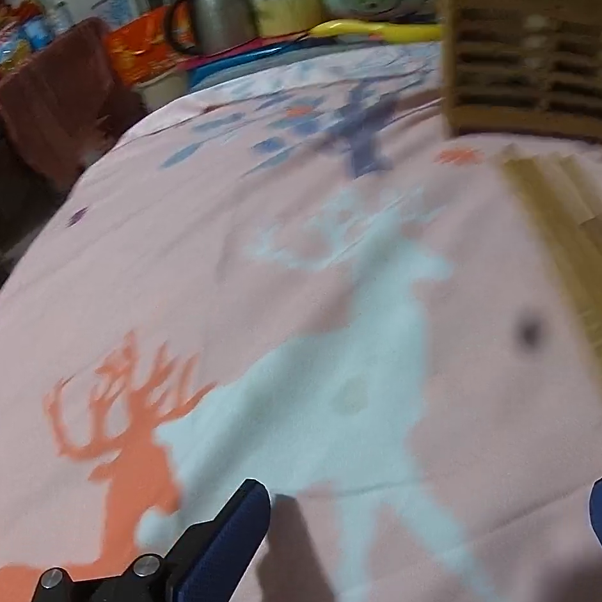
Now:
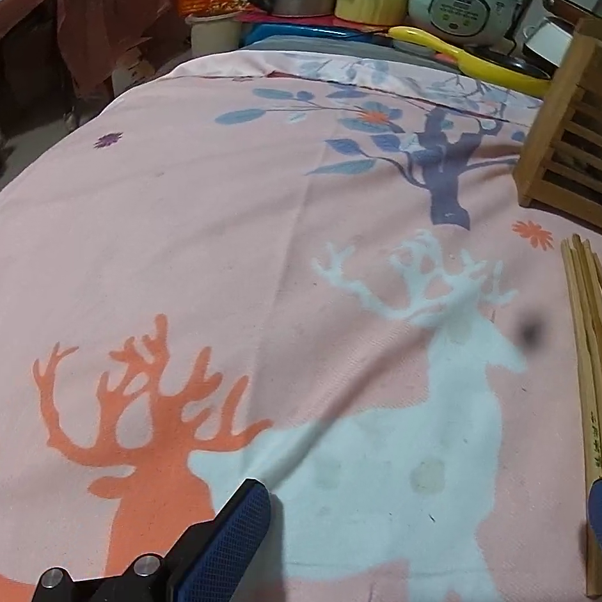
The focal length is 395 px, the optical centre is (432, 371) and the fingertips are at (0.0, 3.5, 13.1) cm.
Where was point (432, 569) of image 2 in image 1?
[359, 486]
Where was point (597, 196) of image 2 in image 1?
[521, 101]
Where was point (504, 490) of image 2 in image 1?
[435, 394]
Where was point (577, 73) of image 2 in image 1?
out of view
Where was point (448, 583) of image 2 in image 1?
[378, 498]
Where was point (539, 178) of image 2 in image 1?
[455, 105]
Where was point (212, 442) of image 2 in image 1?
[171, 413]
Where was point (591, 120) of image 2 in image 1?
[490, 35]
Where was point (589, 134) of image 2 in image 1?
[483, 47]
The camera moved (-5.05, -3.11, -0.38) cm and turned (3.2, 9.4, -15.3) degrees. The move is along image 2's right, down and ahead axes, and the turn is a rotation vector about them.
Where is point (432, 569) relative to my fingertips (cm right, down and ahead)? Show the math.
Same point in image 1: (359, 486)
Lens distortion: significant, but it mostly cancels in the depth
Corrected for the turn = (359, 486) rotated by (-3.2, -9.4, 15.3) degrees = (255, 483)
Shift in x = 255 - 432 = -177 px
Pixels from centre = 255 - 432 = -177 px
Depth = (focal length * move right - pixels from centre * move ahead) / shift = (395 * (-5.05) - (-177) * (-0.38)) / (-177) = (-1994.75 - 67.26) / (-177) = -2062.01 / (-177) = 11.6 cm
Right of the camera ≈ 0.0 cm
Down from the camera ≈ 6.4 cm
Offset = (right, down, depth) - fingertips = (0.0, 6.4, 11.6) - (0.0, 3.5, 13.1) = (0.0, 2.9, -1.5) cm
Would the fingertips close on that exact spot? no
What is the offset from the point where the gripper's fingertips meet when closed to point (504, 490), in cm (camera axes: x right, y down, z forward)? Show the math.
Same point in image 1: (435, 394)
Lens distortion: small
Corrected for the turn = (435, 394) rotated by (-3.2, -9.4, 15.3) degrees = (361, 408)
Shift in x = 361 - 504 = -143 px
Pixels from centre = 361 - 432 = -71 px
Depth = (focal length * move right - pixels from centre * move ahead) / shift = (395 * (-5.05) - (-71) * (-0.38)) / (-143) = (-1994.75 - 26.98) / (-143) = -2021.73 / (-143) = 14.1 cm
Right of the camera ≈ 2.7 cm
Down from the camera ≈ 4.4 cm
Offset = (right, down, depth) - fingertips = (2.7, 4.4, 14.1) - (0.0, 3.5, 13.1) = (2.7, 0.9, 1.0) cm
Would the fingertips close on that exact spot? maybe
